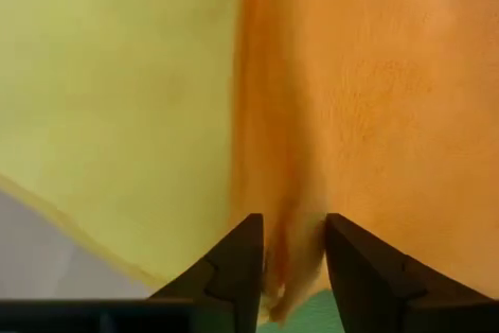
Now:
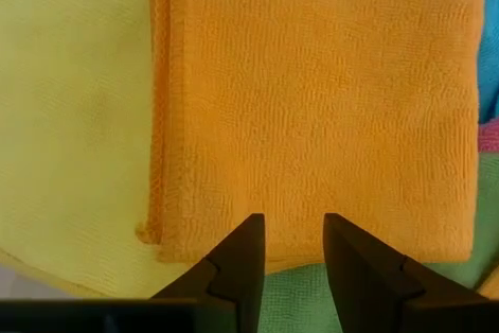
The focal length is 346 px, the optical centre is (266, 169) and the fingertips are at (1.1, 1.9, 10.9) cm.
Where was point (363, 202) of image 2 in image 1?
[446, 226]
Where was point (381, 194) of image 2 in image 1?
[469, 219]
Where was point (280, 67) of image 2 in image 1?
[368, 68]
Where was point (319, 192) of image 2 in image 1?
[395, 211]
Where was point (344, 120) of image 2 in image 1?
[430, 131]
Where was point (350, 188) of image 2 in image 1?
[431, 209]
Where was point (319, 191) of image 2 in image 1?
[395, 210]
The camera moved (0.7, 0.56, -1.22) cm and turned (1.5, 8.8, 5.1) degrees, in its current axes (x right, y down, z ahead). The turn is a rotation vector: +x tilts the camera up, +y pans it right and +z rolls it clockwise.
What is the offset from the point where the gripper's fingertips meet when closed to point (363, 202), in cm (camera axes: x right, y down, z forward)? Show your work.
Same point in image 1: (446, 226)
Lens distortion: small
With the camera's turn undone = (446, 226) rotated by (-1.5, -8.8, -5.1) degrees = (388, 218)
Parallax in x = 388 - 363 = 25 px
Pixels from centre = 388 - 266 = 122 px
Depth = (focal length · move right - pixels from centre · move ahead) / parallax = (346 · 0.7 - 122 · (-1.22)) / 25 = (242.2 - (-148.84)) / 25 = 391.04 / 25 = 15.6 cm
Right of the camera = (x - centre x) · depth / focal length = (363 - 266) · 15.6 / 346 = 4.4 cm
Down from the camera = (y - centre y) · depth / focal length = (202 - 169) · 15.6 / 346 = 1.5 cm
Offset = (right, down, depth) - fingertips = (4.4, 1.5, 15.6) - (1.1, 1.9, 10.9) = (3.3, -0.4, 4.7) cm
Between the fingers? no
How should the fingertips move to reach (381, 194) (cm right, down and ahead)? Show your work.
Same point in image 1: (469, 219)
Lens distortion: small
With the camera's turn undone = (469, 219) rotated by (-1.5, -8.8, -5.1) degrees = (407, 210)
Parallax in x = 407 - 381 = 26 px
Pixels from centre = 407 - 266 = 141 px
Depth = (focal length · move right - pixels from centre · move ahead) / parallax = (346 · 0.7 - 141 · (-1.22)) / 26 = (242.2 - (-172.02)) / 26 = 414.22 / 26 = 15.9 cm
Right of the camera = (x - centre x) · depth / focal length = (381 - 266) · 15.9 / 346 = 5.3 cm
Down from the camera = (y - centre y) · depth / focal length = (194 - 169) · 15.9 / 346 = 1.1 cm
Offset = (right, down, depth) - fingertips = (5.3, 1.1, 15.9) - (1.1, 1.9, 10.9) = (4.2, -0.8, 5.0) cm
Between the fingers? no
